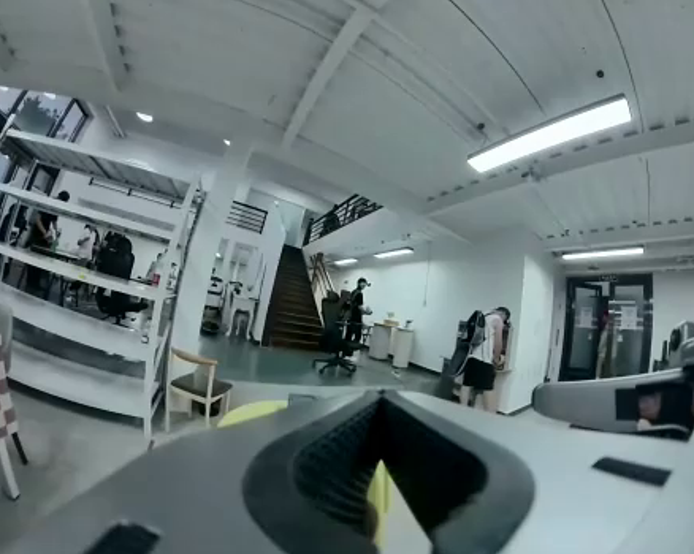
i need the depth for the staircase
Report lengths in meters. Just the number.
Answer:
4.23
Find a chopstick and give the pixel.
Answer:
Not in view.
